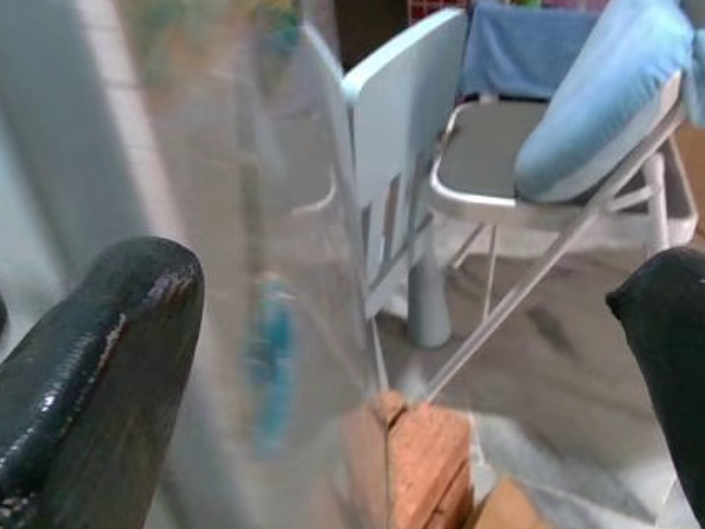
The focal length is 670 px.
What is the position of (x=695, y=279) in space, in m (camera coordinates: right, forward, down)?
(0.044, 0.085, 0.002)

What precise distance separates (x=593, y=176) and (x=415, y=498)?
1.457 ft

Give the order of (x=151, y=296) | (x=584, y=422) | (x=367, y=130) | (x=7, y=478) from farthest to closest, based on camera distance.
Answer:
1. (x=584, y=422)
2. (x=367, y=130)
3. (x=151, y=296)
4. (x=7, y=478)

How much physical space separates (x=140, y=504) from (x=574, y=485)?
3.383 feet

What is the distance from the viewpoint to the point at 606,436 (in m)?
1.064

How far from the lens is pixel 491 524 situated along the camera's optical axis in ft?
2.941

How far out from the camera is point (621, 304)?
10.4 cm

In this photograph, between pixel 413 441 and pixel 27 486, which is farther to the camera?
pixel 413 441

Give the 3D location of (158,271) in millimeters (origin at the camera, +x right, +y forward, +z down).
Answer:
(-25, 86, 1)

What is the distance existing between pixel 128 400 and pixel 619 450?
1099 millimetres

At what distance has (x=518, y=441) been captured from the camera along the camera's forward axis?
1.074 m

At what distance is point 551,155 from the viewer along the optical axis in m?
0.834

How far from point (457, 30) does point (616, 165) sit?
0.325 metres

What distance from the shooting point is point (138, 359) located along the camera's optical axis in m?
0.076

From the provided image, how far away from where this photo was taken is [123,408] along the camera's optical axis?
7.1cm

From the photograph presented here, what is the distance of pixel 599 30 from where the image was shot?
3.289 feet

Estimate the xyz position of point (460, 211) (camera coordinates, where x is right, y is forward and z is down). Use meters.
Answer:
(0.152, 0.948, -0.075)

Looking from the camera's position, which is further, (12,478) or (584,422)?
(584,422)

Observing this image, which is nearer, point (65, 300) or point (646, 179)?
point (65, 300)

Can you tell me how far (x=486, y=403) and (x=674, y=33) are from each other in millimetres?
651

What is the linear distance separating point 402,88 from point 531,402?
0.592 m

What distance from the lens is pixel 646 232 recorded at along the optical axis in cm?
89.0

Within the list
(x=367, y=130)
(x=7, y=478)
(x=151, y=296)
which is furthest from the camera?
(x=367, y=130)
